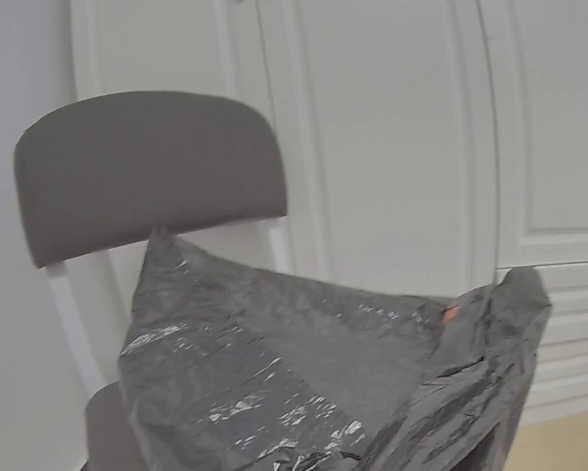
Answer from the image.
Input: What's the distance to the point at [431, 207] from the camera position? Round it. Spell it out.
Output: fifty-seven centimetres
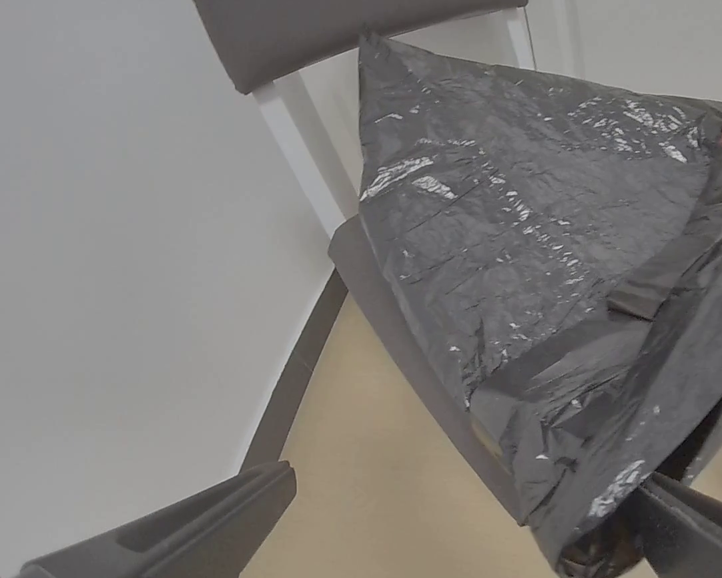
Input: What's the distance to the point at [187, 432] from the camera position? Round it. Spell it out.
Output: fifty-nine centimetres
